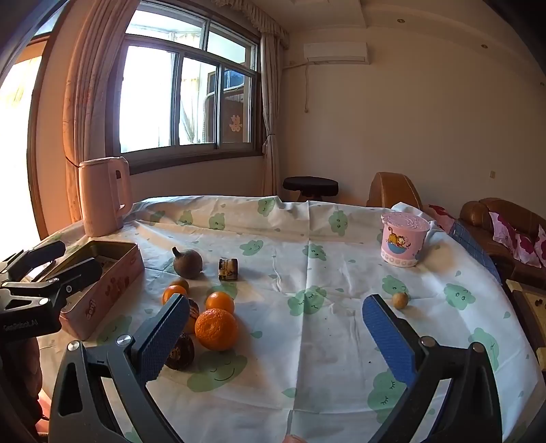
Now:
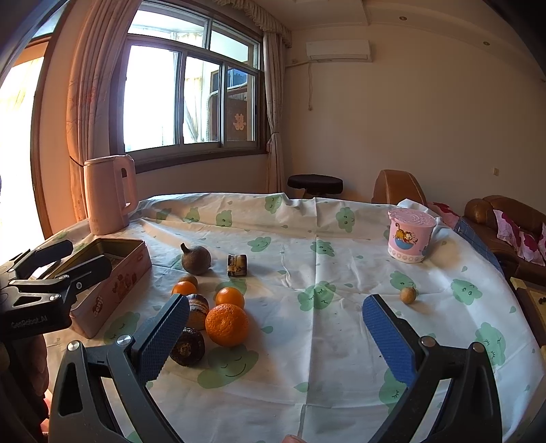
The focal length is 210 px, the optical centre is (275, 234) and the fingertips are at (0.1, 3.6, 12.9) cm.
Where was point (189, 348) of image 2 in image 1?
[178, 352]
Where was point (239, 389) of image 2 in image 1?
[228, 393]
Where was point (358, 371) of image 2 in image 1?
[347, 376]
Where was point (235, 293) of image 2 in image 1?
[225, 297]
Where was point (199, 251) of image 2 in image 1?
[190, 255]
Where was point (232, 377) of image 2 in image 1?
[221, 381]
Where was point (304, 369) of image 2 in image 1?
[292, 374]
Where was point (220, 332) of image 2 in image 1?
[209, 337]
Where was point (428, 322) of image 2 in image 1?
[420, 327]
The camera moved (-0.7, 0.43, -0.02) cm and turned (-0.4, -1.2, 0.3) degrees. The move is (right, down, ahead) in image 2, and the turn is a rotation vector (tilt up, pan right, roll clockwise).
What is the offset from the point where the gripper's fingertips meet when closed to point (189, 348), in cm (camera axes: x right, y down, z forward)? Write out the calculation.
Same point in image 1: (178, 352)
Lens distortion: too large to triangulate
Depth by eye ~ 16.6 cm
Right of the camera ~ -8.2 cm
Down from the camera ~ 10.8 cm
Offset = (right, down, depth) - fingertips = (-8.2, 10.8, 16.6) - (0.1, 3.6, 12.9) = (-8.3, 7.2, 3.7) cm
If I closed now, would that point be between the fingertips? no
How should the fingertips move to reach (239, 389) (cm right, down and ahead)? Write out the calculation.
Same point in image 1: (228, 393)
Lens distortion: too large to triangulate
Depth by eye ~ 14.9 cm
Right of the camera ~ -3.2 cm
Down from the camera ~ 14.0 cm
Offset = (right, down, depth) - fingertips = (-3.2, 14.0, 14.9) - (0.1, 3.6, 12.9) = (-3.3, 10.4, 2.0) cm
If I closed now, would that point be between the fingertips? no
